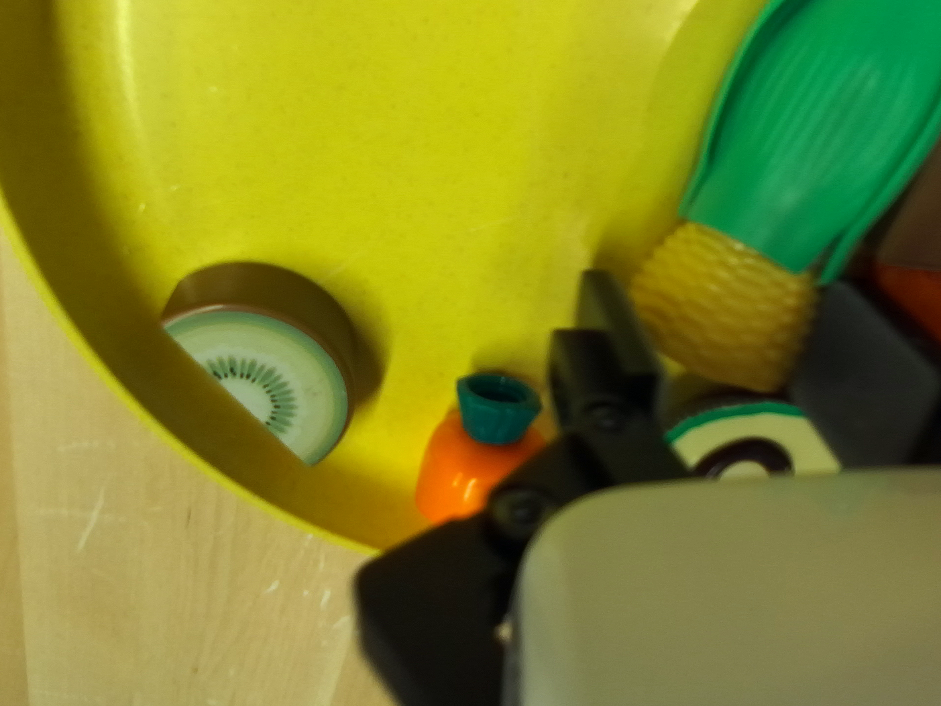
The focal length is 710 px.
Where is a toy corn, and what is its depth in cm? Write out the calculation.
Pixel: (724, 303)
Edges: (712, 112), (890, 201)
Size in pixels = √((890 − 712)² + (201 − 112)²) = 199 px
Real size ≈ 3.7 cm
Depth = focal length × real size / size in pixels = 710 × 3.7 / 199 = 13.2 cm
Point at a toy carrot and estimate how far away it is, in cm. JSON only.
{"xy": [476, 472], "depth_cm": 16.8}
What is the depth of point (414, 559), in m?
0.10
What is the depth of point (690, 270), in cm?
14.9
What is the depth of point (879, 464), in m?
0.13
